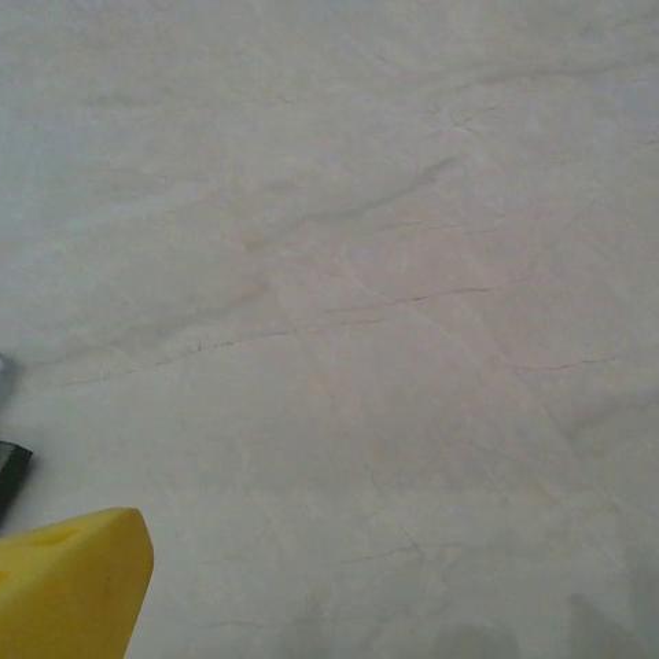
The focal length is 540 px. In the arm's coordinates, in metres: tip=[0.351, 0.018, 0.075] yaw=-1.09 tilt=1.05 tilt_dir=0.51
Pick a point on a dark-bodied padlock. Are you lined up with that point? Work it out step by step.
Dark-bodied padlock: pixel (3, 460)
Where the gripper would land if lowered straight down: (431, 590)
Gap right in the image ≈ -0.126 m
Gap up in the image ≈ 0.034 m
Image right, in the arm's axes = (cos(yaw), sin(yaw)) = (cos(-1.09), sin(-1.09)) = (0.462, -0.887)
Image up, in the arm's axes = (-sin(yaw), cos(yaw)) = (0.887, 0.462)
Move = gap right × image right + gap up × image up = -0.126 × (0.462, -0.887) + 0.034 × (0.887, 0.462) = (-0.028, 0.127) m
Goal = tip + move = (0.351, 0.018) + (-0.028, 0.127) = (0.323, 0.145) m
Distance to move = √((-0.028)² + 0.127²) = 0.130 m
Lined up (within 0.02 m)? 0.130 ≥ 0.02, so no
